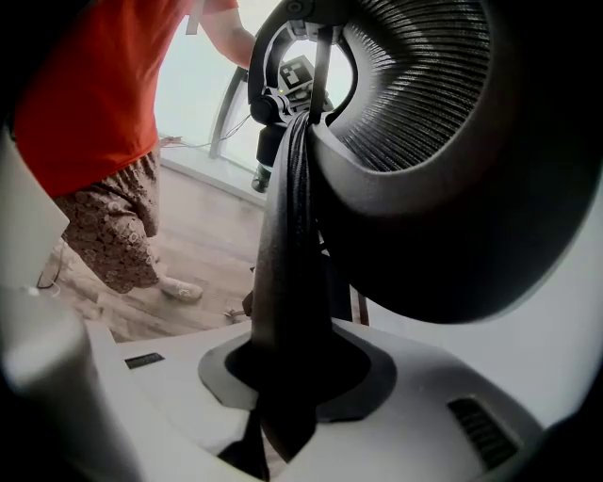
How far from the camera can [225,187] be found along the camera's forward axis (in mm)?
1178

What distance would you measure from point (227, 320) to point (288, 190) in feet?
3.121

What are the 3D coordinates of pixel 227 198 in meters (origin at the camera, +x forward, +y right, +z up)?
(1.198, -0.686, 0.389)

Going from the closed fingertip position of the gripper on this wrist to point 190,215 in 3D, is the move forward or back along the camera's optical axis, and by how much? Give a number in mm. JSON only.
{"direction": "forward", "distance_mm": 811}

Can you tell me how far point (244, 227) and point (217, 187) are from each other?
19.02 inches

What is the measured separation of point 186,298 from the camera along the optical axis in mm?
663

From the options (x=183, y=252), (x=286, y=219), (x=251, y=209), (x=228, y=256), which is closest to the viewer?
(x=286, y=219)

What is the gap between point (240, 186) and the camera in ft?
3.994

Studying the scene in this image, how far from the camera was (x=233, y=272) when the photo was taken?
3.026ft

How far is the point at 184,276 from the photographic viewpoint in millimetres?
716

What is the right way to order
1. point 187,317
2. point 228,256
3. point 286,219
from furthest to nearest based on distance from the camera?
1. point 228,256
2. point 187,317
3. point 286,219

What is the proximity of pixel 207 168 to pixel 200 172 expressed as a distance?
0.084 metres

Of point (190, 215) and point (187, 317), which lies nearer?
point (187, 317)

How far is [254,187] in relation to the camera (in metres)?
1.289

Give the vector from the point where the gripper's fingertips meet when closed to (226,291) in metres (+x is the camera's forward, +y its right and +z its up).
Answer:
(0.726, -0.482, -0.279)

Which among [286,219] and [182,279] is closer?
[286,219]

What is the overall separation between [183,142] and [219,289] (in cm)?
145.7

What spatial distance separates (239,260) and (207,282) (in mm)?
278

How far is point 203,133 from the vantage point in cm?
98.6

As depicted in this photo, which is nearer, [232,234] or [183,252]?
[183,252]

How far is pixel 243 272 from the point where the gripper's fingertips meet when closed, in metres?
0.972

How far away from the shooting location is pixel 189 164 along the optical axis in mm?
995

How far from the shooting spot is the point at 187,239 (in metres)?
0.831

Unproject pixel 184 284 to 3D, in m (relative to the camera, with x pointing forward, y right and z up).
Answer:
(0.691, -0.707, -0.268)

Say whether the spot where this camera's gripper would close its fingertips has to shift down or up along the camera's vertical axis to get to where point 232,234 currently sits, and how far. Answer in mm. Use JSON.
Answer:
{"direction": "up", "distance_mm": 95}

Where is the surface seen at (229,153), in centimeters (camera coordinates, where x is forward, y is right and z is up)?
(120.1, -72.2, 86.2)

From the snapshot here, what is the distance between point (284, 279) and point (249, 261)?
105.2 centimetres
